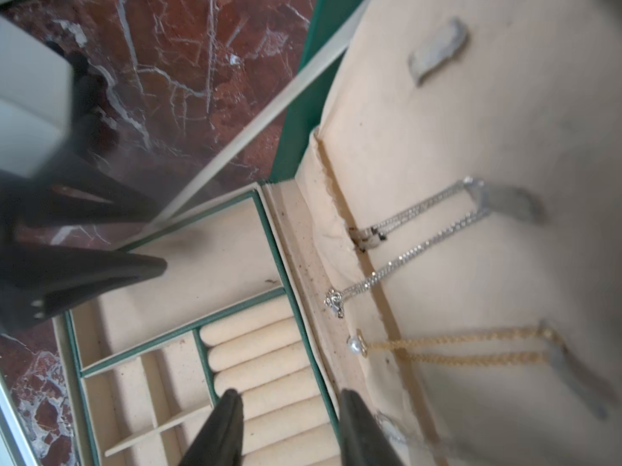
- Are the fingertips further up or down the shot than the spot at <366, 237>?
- down
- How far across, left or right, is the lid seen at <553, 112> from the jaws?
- right: 56 mm
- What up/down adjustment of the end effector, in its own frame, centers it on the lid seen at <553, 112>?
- up: 83 mm
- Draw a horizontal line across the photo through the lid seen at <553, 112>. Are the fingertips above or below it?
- below
